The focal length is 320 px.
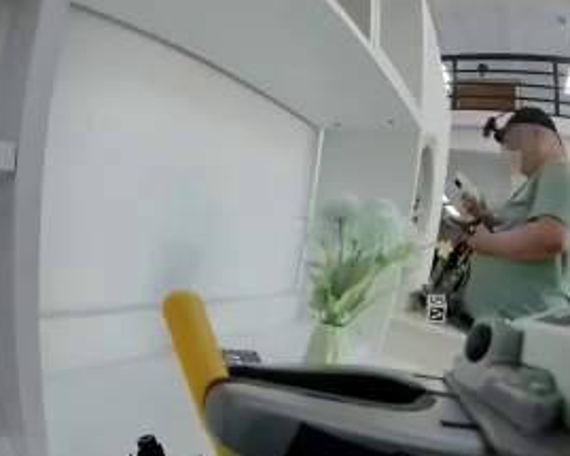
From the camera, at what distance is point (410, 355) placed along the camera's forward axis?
118.4cm

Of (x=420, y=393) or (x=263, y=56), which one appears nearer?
(x=420, y=393)

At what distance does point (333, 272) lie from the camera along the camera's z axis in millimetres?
383

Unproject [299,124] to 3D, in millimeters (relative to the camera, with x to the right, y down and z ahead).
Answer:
(39, -249, 790)

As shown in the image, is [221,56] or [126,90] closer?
[126,90]

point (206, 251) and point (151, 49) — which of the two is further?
point (206, 251)

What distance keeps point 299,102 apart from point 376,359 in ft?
1.870

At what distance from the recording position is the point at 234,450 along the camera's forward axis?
0.097 m

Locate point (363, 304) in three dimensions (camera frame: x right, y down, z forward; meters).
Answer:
(0.097, 0.089, 0.386)

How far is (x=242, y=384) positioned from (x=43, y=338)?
1.212 ft

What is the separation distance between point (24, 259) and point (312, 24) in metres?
0.435

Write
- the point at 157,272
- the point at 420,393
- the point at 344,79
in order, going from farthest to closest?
the point at 344,79 → the point at 157,272 → the point at 420,393

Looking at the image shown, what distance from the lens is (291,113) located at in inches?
29.86

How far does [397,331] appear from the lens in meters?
1.222

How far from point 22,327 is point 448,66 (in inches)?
215.60

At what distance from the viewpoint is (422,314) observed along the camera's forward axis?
48.81 inches

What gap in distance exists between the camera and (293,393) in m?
0.108

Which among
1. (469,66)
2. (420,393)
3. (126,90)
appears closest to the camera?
(420,393)

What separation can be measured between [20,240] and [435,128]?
223.2cm

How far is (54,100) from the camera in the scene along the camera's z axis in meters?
0.337

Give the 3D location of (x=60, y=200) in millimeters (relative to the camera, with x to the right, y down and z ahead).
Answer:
(-283, -48, 353)

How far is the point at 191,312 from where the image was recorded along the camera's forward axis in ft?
0.441

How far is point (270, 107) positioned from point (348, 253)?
1.420 feet
